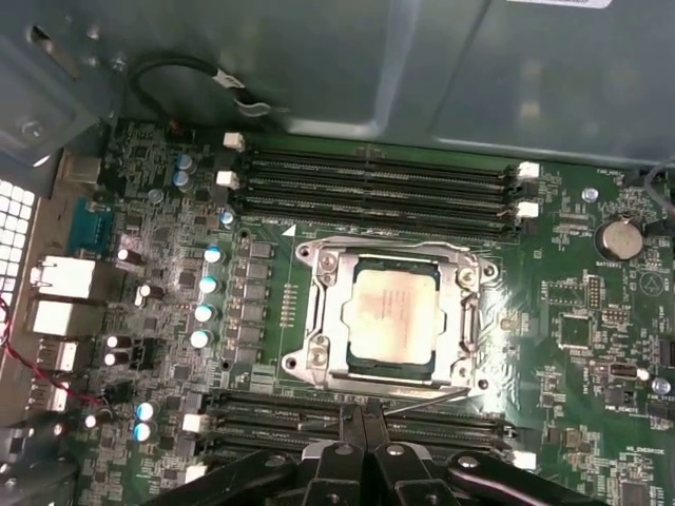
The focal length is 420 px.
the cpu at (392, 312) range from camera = 20.1 centimetres
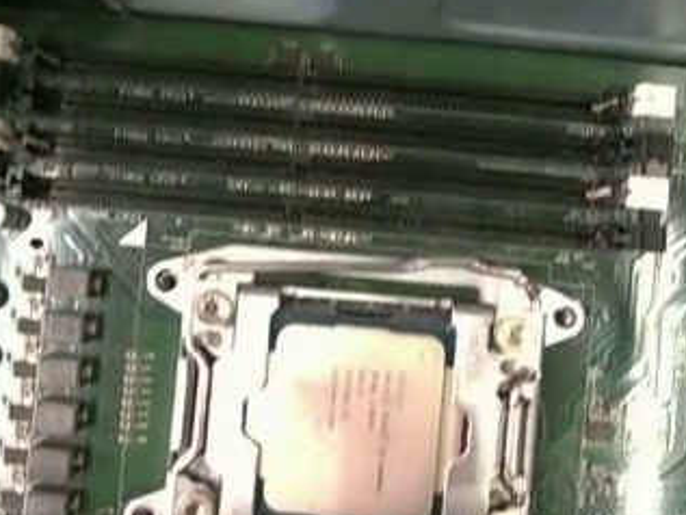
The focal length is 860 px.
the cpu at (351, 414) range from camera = 19.4 centimetres
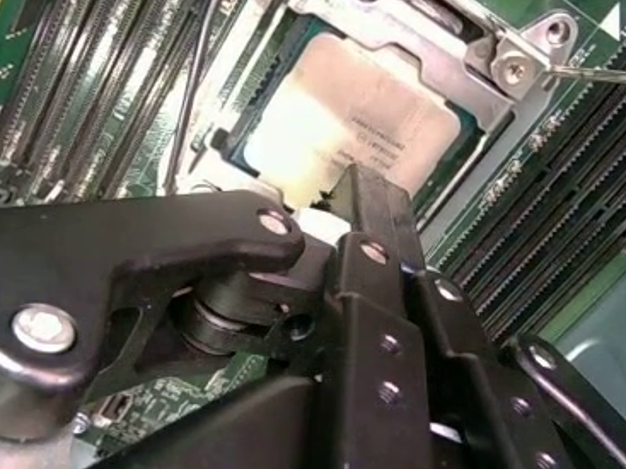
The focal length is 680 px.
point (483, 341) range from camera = 11.5 centimetres
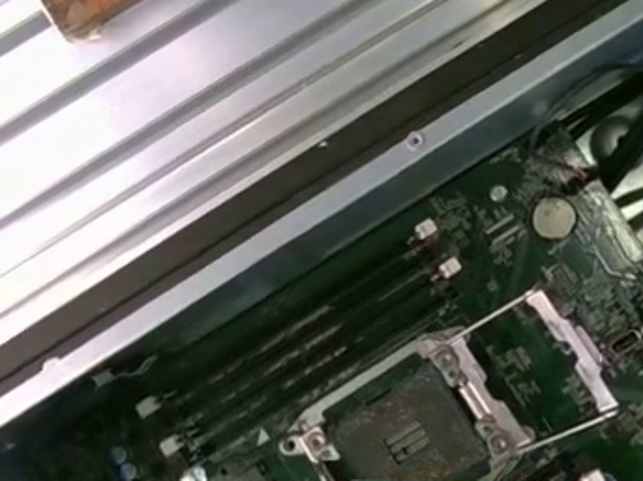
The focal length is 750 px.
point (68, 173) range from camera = 39.5 centimetres
